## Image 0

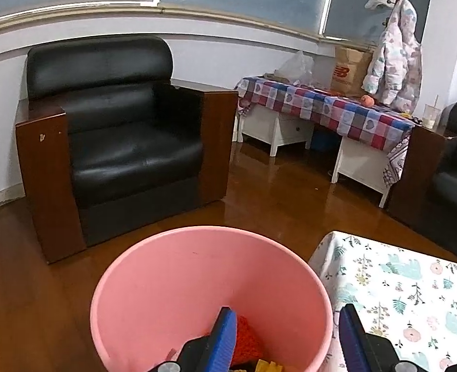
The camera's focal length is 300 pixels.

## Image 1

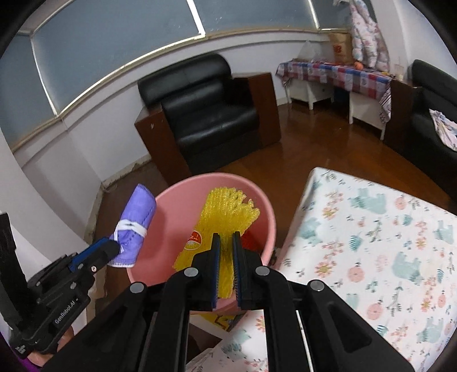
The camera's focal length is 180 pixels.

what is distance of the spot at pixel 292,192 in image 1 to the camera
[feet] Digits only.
2.9
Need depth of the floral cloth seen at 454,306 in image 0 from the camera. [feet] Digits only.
0.9
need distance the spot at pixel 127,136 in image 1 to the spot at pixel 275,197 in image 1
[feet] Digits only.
4.8
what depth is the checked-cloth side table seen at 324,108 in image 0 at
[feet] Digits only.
5.4
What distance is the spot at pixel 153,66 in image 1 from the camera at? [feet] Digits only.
3.7
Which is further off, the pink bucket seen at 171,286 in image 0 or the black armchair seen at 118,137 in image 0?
black armchair
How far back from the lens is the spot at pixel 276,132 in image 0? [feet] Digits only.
6.7
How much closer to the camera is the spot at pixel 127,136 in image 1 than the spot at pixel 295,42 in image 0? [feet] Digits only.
2.6
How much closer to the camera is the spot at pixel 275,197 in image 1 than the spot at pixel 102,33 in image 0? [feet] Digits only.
1.4
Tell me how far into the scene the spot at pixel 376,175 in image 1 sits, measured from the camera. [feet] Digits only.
2.6
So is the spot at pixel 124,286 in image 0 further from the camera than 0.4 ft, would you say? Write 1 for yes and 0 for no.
1
